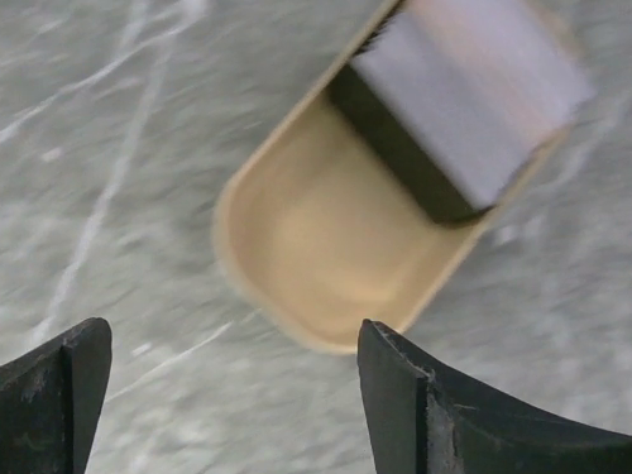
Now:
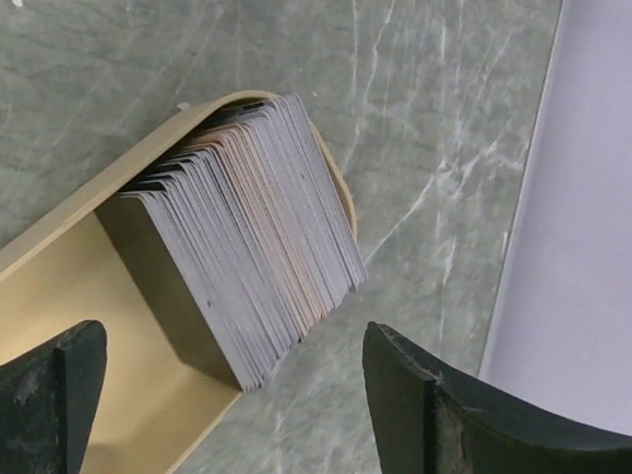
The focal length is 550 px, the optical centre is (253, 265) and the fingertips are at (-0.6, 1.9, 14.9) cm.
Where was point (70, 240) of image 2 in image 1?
[314, 131]
